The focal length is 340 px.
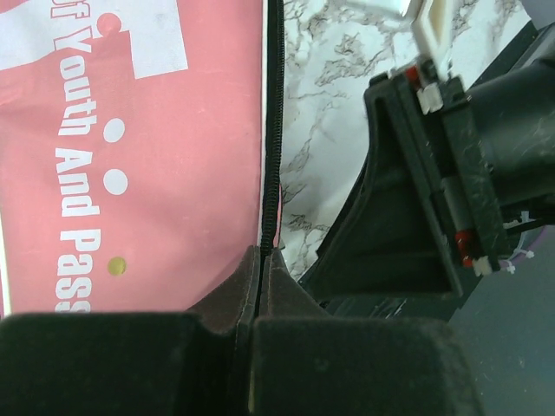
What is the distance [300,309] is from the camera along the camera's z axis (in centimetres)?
8.2

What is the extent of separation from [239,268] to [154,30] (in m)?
0.139

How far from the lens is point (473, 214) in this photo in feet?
0.448

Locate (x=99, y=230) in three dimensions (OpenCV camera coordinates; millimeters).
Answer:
(-96, 10, 179)

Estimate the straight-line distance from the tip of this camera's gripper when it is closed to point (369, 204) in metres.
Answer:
0.053

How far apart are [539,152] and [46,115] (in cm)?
23.9

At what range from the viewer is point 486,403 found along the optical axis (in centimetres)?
36.8

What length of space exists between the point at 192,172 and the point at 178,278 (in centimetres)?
5.3

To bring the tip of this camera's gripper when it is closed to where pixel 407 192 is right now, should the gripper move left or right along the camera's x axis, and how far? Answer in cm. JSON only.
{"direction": "right", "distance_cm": 6.2}

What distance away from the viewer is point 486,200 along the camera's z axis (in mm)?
133

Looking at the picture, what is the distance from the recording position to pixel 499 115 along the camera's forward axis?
13.2cm

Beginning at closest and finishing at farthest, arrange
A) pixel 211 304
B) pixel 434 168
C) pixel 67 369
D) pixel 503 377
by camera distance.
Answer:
pixel 67 369 < pixel 211 304 < pixel 434 168 < pixel 503 377

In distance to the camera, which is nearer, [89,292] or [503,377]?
[89,292]

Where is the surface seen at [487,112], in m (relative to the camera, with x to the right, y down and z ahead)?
(0.083, -0.040, 0.134)

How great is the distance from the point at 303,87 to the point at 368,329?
11.61 inches

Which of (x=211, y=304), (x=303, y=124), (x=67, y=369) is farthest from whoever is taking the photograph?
(x=303, y=124)

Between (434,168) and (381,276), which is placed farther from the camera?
(381,276)

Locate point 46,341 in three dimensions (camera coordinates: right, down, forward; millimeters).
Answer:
(-22, 12, 32)

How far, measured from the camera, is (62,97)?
0.185m

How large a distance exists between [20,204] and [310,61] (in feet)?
0.809

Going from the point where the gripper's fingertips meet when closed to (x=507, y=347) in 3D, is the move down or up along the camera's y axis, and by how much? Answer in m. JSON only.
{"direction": "down", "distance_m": 0.138}

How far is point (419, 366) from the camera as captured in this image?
0.031 m

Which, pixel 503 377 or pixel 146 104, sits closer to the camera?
pixel 146 104

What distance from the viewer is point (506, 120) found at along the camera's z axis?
0.131 metres

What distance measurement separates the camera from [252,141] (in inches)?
6.51

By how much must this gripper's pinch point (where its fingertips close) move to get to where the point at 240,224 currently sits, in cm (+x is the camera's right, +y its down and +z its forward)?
(-1.2, -1.3, 1.1)

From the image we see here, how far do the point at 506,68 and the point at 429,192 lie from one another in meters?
0.400
